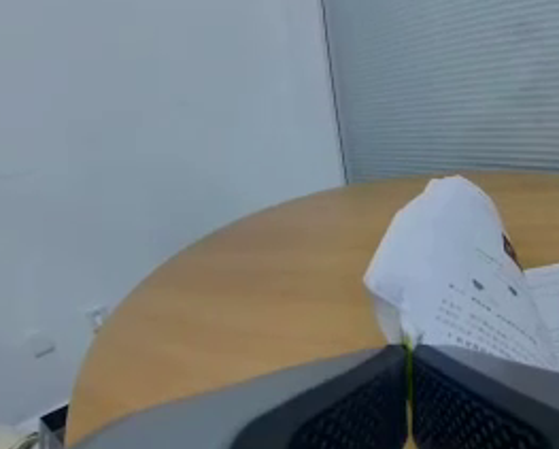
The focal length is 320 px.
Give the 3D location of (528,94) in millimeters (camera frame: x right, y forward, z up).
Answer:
(644, 634, 354)

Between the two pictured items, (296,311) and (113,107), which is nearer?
(296,311)

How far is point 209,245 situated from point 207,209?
699 mm

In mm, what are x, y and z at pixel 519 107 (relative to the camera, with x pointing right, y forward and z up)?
(636, 666, 324)

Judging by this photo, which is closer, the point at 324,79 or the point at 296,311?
the point at 296,311

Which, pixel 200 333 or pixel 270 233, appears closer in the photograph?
pixel 200 333

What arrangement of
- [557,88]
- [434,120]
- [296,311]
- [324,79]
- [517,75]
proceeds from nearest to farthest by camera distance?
[296,311] < [557,88] < [517,75] < [434,120] < [324,79]

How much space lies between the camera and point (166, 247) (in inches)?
51.84

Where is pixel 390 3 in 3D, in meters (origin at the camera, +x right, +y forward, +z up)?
(0.333, 0.927, 0.781)

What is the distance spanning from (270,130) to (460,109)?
78.2cm

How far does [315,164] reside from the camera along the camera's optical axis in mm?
1414

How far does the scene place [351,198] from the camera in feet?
2.53

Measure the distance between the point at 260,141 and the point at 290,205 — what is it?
60.4 centimetres

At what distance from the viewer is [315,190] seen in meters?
1.44

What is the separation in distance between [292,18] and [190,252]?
114.1 cm

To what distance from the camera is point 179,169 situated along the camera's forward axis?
1291mm

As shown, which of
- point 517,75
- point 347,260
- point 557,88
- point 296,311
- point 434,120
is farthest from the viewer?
point 434,120

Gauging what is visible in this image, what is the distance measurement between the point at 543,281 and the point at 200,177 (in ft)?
4.05

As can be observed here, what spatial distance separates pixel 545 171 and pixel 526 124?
0.484 feet

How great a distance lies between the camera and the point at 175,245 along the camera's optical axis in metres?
1.32

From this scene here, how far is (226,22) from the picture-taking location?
1240 mm

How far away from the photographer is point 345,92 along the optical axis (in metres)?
1.26

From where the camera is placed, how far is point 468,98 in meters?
0.80
